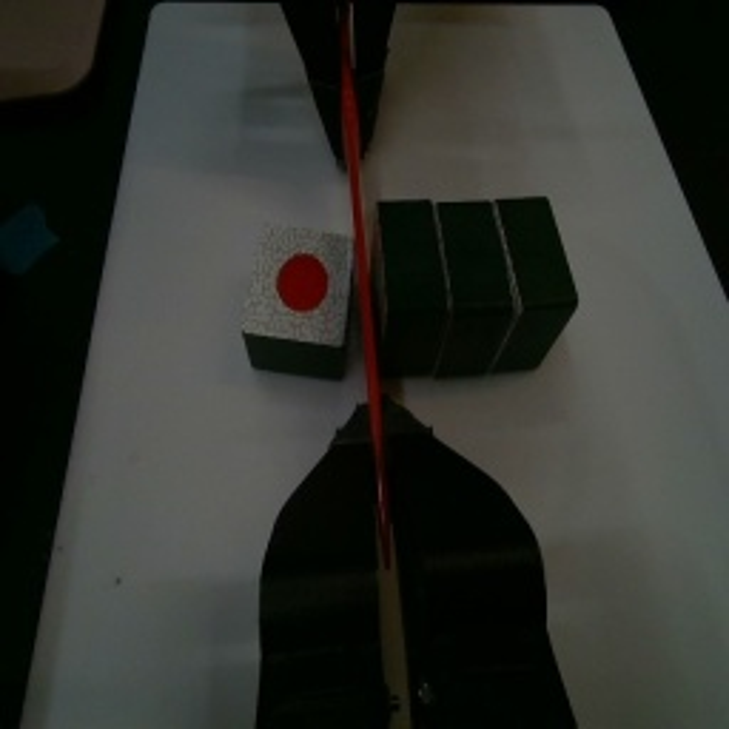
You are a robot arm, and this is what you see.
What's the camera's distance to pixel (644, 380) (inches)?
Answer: The depth is 7.3 in.
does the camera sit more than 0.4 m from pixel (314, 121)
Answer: No
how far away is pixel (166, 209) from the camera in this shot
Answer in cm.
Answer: That's 19.8 cm.
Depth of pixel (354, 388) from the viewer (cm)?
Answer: Pixel (354, 388) sits about 17.5 cm away.
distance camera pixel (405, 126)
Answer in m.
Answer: Somewhere near 0.225 m.
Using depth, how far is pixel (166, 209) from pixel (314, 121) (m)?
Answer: approx 0.080 m
